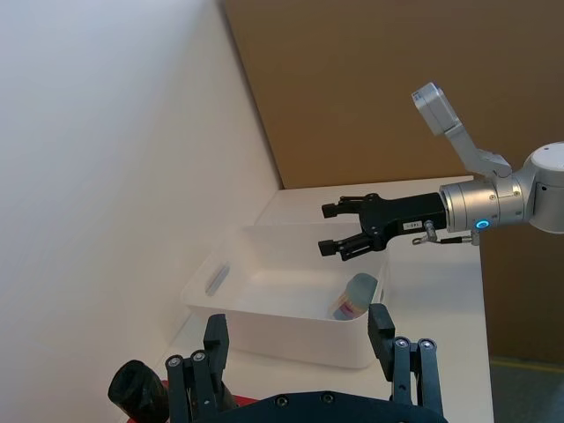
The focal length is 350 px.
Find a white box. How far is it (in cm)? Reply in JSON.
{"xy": [267, 278], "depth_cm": 68.1}
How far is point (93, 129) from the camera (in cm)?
50.5
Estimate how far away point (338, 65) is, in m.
0.747
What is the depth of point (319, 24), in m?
0.711
